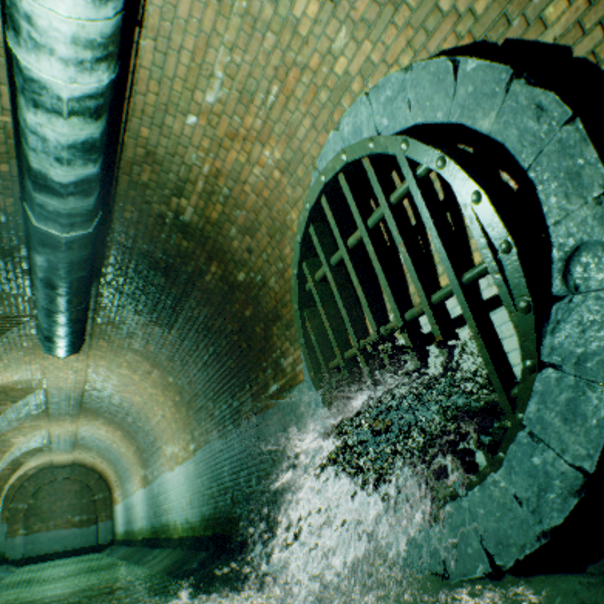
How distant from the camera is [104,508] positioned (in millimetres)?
27479

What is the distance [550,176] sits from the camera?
2.39 m

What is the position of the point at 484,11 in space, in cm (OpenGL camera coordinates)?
(110, 171, -298)

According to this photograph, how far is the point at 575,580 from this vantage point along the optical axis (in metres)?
2.13

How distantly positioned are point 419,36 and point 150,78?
2.56 meters

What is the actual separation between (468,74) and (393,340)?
1776mm

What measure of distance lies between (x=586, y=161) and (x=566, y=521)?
174 cm

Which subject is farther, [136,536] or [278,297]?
[136,536]

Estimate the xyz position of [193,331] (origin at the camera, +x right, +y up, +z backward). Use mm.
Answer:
(-1733, -537, -8605)

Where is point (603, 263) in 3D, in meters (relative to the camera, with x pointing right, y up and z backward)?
(1.37, 0.17, -2.08)

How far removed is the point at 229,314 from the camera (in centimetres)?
737

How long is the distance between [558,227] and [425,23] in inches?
70.2

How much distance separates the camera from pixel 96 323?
32.9ft

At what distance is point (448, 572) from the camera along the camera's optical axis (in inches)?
112

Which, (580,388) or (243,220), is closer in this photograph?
(580,388)

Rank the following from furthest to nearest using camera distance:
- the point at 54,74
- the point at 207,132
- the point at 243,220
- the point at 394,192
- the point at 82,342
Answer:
the point at 82,342
the point at 243,220
the point at 207,132
the point at 54,74
the point at 394,192

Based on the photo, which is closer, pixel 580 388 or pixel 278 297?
pixel 580 388

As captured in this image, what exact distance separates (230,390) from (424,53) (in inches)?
235

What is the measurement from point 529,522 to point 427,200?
1.92 metres

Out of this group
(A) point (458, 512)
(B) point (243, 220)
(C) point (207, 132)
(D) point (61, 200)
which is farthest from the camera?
(B) point (243, 220)

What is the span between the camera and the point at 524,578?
2390 mm

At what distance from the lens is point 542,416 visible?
2.31 meters

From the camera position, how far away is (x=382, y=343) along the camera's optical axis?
3559 mm
